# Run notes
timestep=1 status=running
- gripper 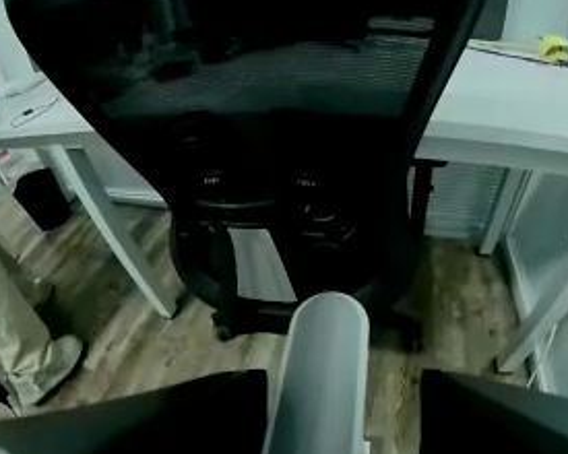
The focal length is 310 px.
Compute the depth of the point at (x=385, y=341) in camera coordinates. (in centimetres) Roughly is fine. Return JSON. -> {"result_cm": 92}
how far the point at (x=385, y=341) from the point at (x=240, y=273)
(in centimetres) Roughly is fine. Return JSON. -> {"result_cm": 64}
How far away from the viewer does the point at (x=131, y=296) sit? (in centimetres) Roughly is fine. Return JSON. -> {"result_cm": 124}
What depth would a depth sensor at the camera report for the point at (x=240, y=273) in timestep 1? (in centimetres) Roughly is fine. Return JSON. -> {"result_cm": 51}
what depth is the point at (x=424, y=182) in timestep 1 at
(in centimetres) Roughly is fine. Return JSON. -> {"result_cm": 57}
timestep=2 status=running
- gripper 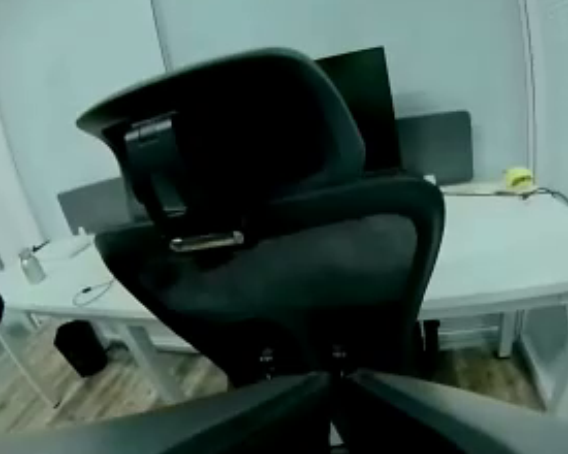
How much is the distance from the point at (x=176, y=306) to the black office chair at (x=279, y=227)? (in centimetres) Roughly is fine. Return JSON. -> {"result_cm": 31}
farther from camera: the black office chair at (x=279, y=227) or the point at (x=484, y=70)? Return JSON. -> {"result": "point at (x=484, y=70)"}
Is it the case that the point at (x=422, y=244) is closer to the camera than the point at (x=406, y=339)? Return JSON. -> {"result": true}
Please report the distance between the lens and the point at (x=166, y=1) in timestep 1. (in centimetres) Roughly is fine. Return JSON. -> {"result_cm": 24}
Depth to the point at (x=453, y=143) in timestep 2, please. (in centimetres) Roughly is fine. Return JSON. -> {"result_cm": 87}
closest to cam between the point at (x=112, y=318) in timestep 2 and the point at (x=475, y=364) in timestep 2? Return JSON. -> {"result": "point at (x=112, y=318) in timestep 2"}
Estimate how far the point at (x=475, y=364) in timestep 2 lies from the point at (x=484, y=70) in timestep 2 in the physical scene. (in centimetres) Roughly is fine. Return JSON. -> {"result_cm": 116}
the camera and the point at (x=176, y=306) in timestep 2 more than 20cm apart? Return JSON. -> {"result": true}
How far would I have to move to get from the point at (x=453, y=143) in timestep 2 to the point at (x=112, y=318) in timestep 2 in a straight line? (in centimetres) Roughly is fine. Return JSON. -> {"result_cm": 112}
